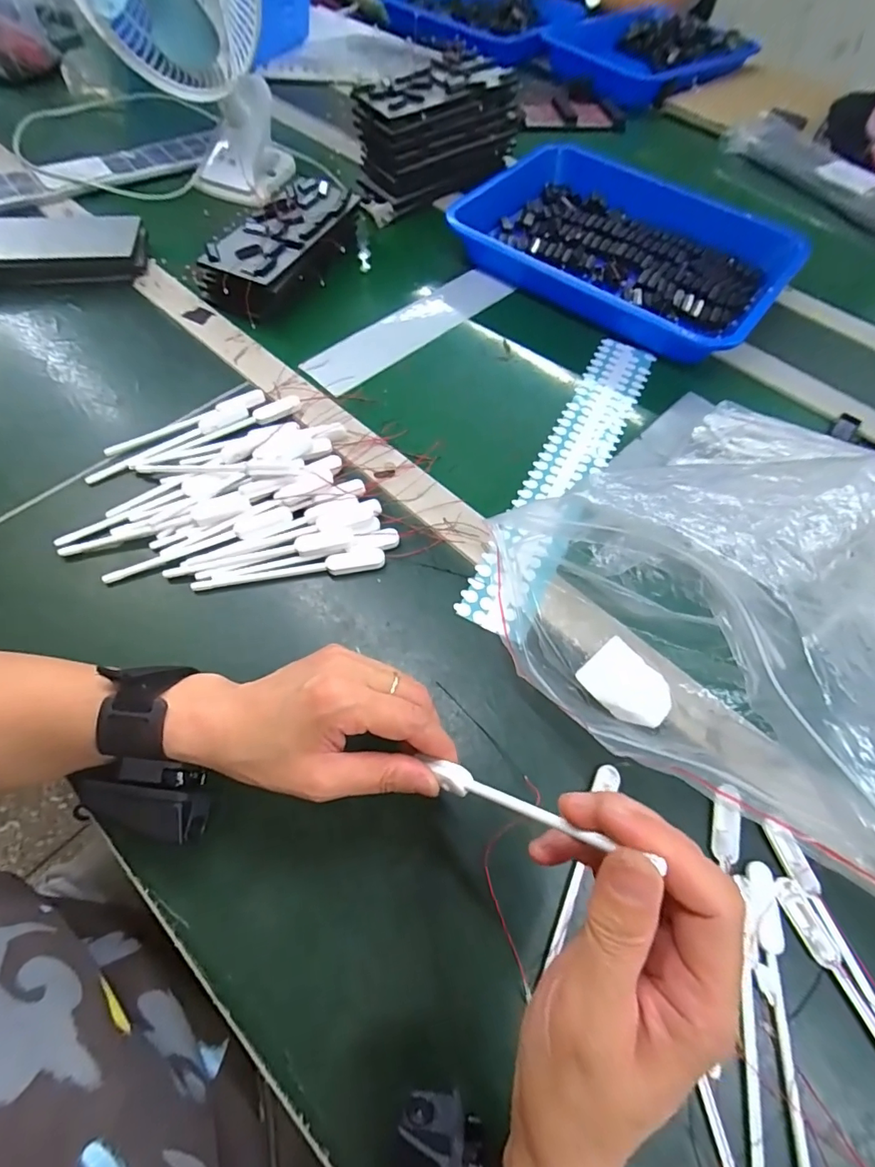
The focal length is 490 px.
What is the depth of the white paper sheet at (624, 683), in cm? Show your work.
Edge pixels: (592, 655), (664, 721)
Real size ≈ 6.8 cm
Size in pixels = sqrt((664 - 592)^2 + (721 - 655)^2) = 98 px
Distance from the camera = focal length * real size / size in pixels = 490 * 6.8 / 98 = 34.0 cm
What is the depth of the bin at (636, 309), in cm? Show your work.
Edge pixels: (463, 197), (767, 314)
Real size ≈ 39.8 cm
Size in pixels = sqrt((767 - 463)^2 + (314 - 197)^2) = 326 px
Distance from the camera = focal length * real size / size in pixels = 490 * 39.8 / 326 = 59.8 cm
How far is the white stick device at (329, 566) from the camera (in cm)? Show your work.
Edge pixels: (191, 583), (385, 558)
Real size ≈ 15.1 cm
Size in pixels = sqrt((385 - 191)^2 + (583 - 558)^2) = 196 px
Distance from the camera = focal length * real size / size in pixels = 490 * 15.1 / 196 = 37.8 cm
